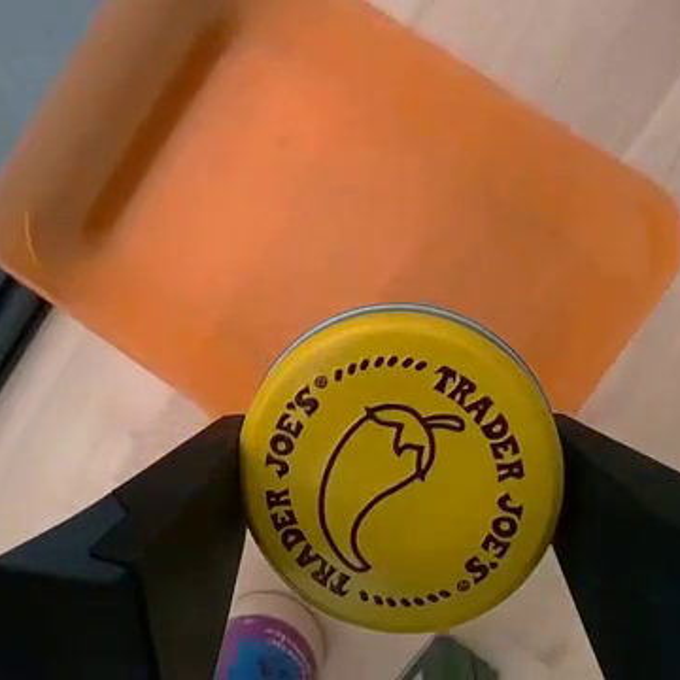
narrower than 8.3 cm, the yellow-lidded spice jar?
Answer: Yep
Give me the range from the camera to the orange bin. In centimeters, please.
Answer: Roughly 24.1 cm
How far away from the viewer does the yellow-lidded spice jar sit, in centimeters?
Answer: Roughly 8.5 cm
